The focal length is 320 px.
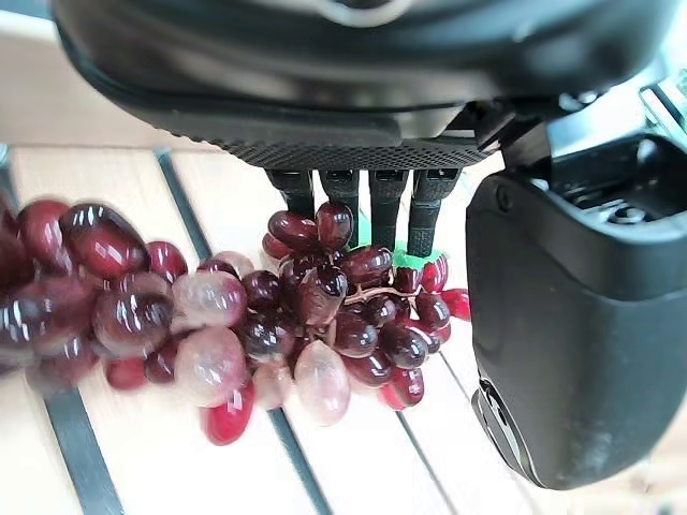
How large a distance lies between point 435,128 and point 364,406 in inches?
6.67

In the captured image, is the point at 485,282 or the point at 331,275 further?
the point at 331,275

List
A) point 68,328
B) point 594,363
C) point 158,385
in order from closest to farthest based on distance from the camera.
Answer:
point 594,363, point 68,328, point 158,385

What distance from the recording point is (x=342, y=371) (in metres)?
0.145

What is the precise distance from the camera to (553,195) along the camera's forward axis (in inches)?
2.26

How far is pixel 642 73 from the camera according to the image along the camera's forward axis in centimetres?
5.1

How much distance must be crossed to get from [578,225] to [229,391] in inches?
5.04

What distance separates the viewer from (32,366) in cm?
10.1

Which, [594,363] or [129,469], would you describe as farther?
[129,469]

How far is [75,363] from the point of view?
10.5cm

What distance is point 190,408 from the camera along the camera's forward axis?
0.147m

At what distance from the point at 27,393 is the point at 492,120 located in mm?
183

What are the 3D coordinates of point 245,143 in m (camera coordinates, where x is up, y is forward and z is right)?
(0.026, 0.067, -0.023)

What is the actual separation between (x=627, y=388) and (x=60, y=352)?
156 mm

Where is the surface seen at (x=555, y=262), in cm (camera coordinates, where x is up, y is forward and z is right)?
(0.1, 6.0, 3.6)

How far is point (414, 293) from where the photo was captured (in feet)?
0.588

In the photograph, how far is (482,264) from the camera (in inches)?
3.12

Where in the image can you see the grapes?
(323, 311)
